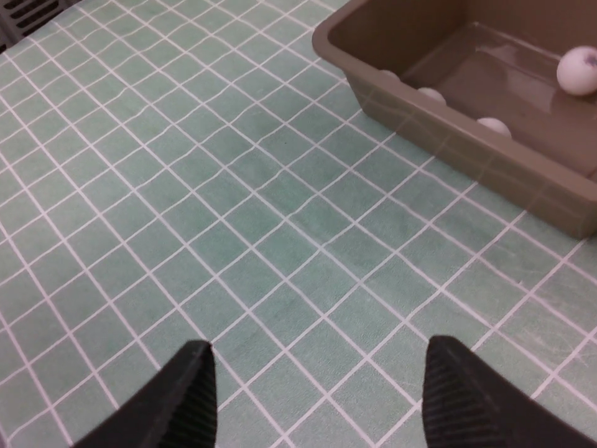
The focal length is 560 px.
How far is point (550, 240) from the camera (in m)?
0.438
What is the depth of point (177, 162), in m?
0.572
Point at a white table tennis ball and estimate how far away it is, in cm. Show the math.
Location: (581, 72)
Opposite edges: (582, 46), (582, 95)
Apparent size = 95 - 46 = 49 px
True size ~ 4.2 cm
Depth = focal length * true size / apparent size = 560 * 4.2 / 49 = 48.0 cm
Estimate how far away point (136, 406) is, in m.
0.088
